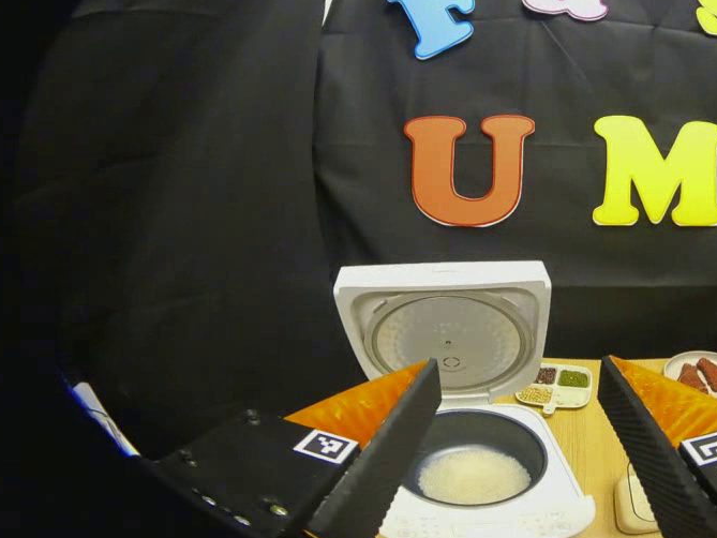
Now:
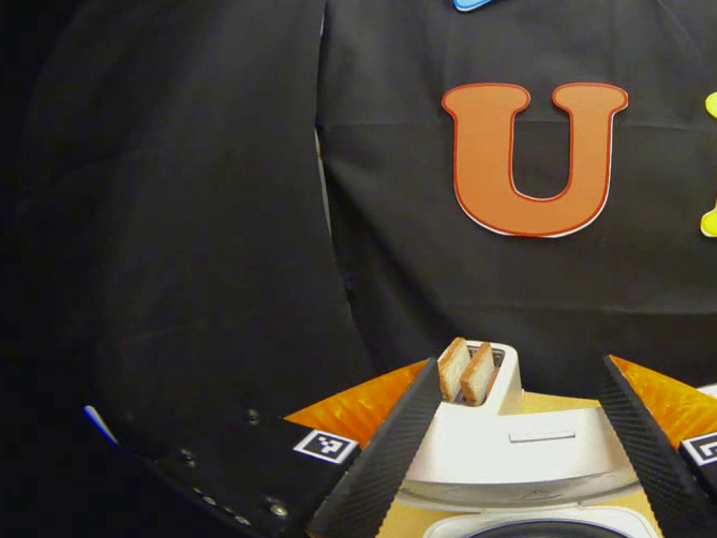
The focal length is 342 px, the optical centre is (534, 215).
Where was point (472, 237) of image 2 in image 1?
[424, 227]
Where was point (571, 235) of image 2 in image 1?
[495, 224]
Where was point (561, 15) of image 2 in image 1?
[490, 64]
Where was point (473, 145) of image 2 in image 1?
[425, 161]
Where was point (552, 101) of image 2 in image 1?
[481, 129]
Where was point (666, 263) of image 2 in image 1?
[567, 245]
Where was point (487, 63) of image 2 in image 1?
[436, 100]
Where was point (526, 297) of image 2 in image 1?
hidden
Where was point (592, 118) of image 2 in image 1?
[508, 141]
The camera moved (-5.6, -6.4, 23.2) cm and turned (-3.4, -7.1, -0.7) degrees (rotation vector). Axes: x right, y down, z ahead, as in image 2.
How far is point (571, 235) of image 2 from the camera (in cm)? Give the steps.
Match in image 1: (495, 224)
Lens distortion: small
Without the rotation = (495, 224) rotated by (3.4, 7.1, 0.7) degrees = (538, 203)
Disparity in x = 538 - 571 = -33 px
Pixels from centre = 538 - 534 = 4 px
Depth = (focal length * move right - pixels from centre * move ahead) / disparity = (342 * (-5.6) - 4 * 23.2) / (-33) = (-1915.2 - 92.8) / (-33) = -2008 / (-33) = 60.8 cm
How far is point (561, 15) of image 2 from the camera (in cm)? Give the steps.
Match in image 1: (490, 64)
Lens distortion: too large to triangulate
Estimated depth ~ 52.0 cm
